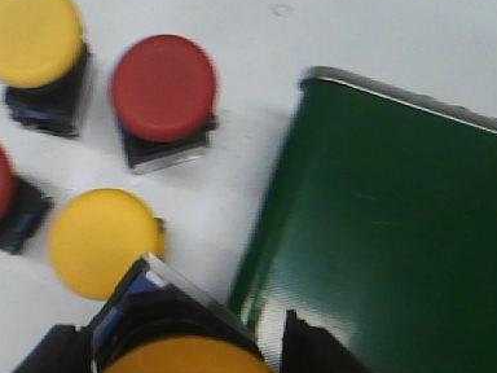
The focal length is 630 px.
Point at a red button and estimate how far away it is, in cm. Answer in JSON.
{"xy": [163, 86], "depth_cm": 22.3}
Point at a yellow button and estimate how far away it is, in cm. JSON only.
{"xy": [27, 25], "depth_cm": 22.4}
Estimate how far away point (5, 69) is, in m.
0.22
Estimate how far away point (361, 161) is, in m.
0.23
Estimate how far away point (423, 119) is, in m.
0.23
